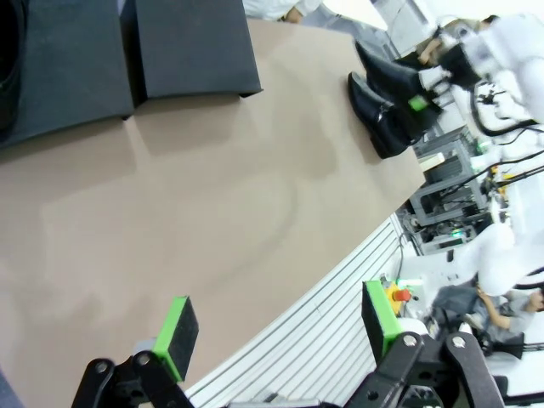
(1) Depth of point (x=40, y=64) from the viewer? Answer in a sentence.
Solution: From the viewpoint of this photo, point (x=40, y=64) is 10.5 in away.
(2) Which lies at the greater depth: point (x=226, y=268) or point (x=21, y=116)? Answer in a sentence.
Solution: When point (x=226, y=268) and point (x=21, y=116) are compared by camera distance, the farther is point (x=226, y=268).
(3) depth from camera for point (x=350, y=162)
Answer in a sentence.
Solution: Point (x=350, y=162) has a depth from the camera of 28.8 in.
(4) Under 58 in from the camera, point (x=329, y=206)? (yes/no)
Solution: yes
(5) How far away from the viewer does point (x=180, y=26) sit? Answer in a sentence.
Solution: The camera depth at point (x=180, y=26) is 15.8 in.
